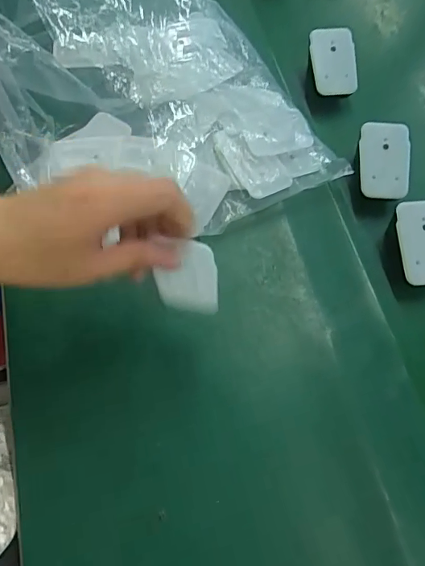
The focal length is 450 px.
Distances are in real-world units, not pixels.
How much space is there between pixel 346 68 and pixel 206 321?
27.7cm

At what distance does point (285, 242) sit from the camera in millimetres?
383

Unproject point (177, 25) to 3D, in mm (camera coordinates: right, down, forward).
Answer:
(-34, -249, 433)

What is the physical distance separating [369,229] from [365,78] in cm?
16.0

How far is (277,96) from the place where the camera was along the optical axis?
1.391 ft

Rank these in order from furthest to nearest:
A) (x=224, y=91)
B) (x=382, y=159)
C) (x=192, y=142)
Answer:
(x=224, y=91), (x=382, y=159), (x=192, y=142)

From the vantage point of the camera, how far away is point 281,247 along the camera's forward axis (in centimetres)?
38.1

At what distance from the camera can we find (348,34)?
0.423m

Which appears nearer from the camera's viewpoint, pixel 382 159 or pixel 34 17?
pixel 382 159

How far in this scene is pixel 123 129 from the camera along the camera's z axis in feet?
1.318

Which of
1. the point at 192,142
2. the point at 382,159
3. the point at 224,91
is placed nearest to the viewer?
the point at 192,142

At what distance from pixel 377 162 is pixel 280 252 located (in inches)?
4.56

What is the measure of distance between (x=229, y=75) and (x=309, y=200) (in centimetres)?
14.7

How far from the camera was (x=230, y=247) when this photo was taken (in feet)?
1.251

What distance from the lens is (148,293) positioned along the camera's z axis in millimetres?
354

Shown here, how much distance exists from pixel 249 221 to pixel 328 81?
15.7 centimetres

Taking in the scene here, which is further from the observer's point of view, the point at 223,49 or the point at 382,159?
the point at 223,49

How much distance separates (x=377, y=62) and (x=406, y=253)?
0.722 ft

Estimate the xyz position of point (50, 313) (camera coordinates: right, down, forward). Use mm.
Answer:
(-129, 25, 357)

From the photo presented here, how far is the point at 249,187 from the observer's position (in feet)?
1.256

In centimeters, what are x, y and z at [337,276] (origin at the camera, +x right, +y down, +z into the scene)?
(10.7, -0.5, 38.3)

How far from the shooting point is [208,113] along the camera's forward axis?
0.417 m

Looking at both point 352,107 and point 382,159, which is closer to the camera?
point 382,159
